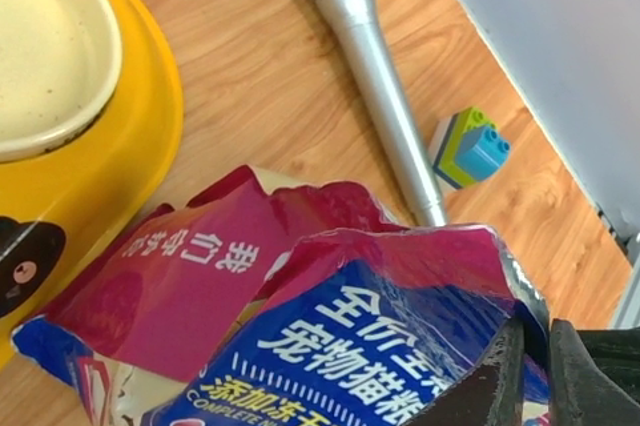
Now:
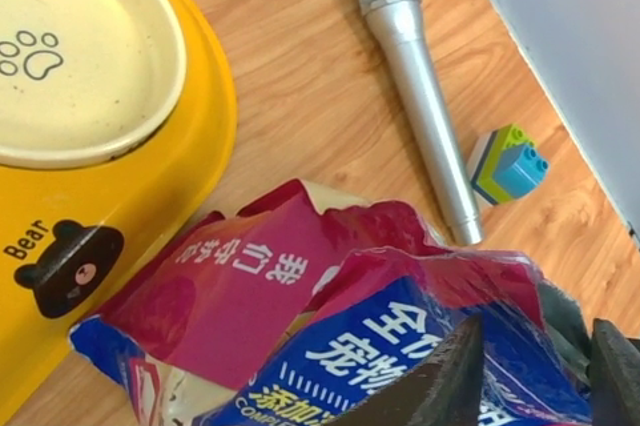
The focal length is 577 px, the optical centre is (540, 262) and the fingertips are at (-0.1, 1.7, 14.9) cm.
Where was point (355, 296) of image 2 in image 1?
[307, 282]
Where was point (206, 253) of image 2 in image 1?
[153, 245]
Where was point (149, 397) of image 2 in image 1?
[99, 395]
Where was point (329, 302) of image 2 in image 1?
[280, 289]
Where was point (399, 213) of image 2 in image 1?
[352, 194]
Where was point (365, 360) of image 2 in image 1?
[320, 345]
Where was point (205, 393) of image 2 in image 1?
[154, 387]
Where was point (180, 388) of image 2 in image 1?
[128, 383]
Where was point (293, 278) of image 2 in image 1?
[244, 267]
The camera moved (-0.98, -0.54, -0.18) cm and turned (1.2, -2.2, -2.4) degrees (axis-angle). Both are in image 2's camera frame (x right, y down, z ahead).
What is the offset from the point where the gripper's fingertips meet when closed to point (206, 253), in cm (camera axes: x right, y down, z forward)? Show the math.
Same point in image 1: (153, 245)
Lens distortion: small, but the parallax is too slight for a reliable depth
Depth ≈ 29.0 cm
Right of the camera = (x − centre x) × depth ÷ focal length = (206 − 540) × 29.0 ÷ 577 = -16.8 cm
Down from the camera = (y − centre y) × depth ÷ focal length = (253 − 262) × 29.0 ÷ 577 = -0.5 cm
Offset = (right, down, depth) − fingertips = (-16.8, -0.5, 29.0) − (-0.1, 1.7, 14.9) = (-16.7, -2.2, 14.1) cm
Would closing now pinch that exact spot? no
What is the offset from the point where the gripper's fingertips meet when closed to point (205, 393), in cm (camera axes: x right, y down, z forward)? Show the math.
Same point in image 1: (154, 387)
Lens distortion: small
Without the rotation = (154, 387) rotated by (-1.2, 2.2, 2.4) degrees = (179, 381)
Shift in x = 179 − 205 = -26 px
Pixels from centre = 179 − 540 = -361 px
Depth = (focal length × move right − pixels from centre × move ahead) ÷ shift = (577 × (-0.98) − (-361) × (-0.18)) ÷ (-26) = (-565.46 − 64.98) ÷ (-26) = -630.44 ÷ (-26) = 24.2 cm
Right of the camera = (x − centre x) × depth ÷ focal length = (205 − 540) × 24.2 ÷ 577 = -14.1 cm
Down from the camera = (y − centre y) × depth ÷ focal length = (393 − 262) × 24.2 ÷ 577 = 5.5 cm
Offset = (right, down, depth) − fingertips = (-14.1, 5.5, 24.2) − (-0.1, 1.7, 14.9) = (-14.0, 3.8, 9.3) cm
Would closing now pinch that exact spot? no
